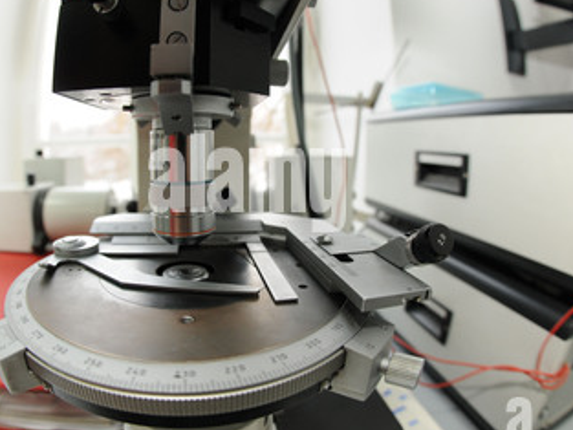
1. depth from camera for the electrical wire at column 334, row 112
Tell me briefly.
In camera coordinates, the electrical wire at column 334, row 112 has a depth of 56.7cm.
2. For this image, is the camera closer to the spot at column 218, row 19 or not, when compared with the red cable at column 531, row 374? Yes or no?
Yes
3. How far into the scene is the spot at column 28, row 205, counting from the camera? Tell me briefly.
The estimated depth of the spot at column 28, row 205 from the camera is 43.8cm.
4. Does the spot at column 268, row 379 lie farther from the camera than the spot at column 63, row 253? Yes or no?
No
